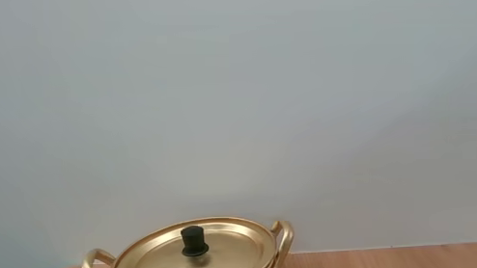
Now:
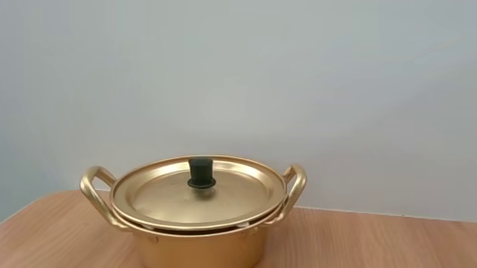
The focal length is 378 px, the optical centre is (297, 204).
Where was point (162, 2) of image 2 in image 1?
[138, 87]
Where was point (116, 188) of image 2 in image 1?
[115, 267]
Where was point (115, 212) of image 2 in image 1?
out of view
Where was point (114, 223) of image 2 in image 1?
out of view
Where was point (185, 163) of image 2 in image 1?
[178, 231]
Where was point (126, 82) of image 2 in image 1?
[113, 162]
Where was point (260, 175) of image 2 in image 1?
[250, 233]
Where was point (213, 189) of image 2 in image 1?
[207, 255]
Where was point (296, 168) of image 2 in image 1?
[283, 222]
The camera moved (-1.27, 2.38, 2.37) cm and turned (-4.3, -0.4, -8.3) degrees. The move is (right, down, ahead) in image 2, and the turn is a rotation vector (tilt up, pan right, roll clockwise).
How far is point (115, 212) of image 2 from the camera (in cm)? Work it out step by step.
In image 1: out of view, so can't triangulate
Depth: about 32.2 cm
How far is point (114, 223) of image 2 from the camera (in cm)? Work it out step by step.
In image 1: out of view, so can't triangulate
Depth: about 32.6 cm
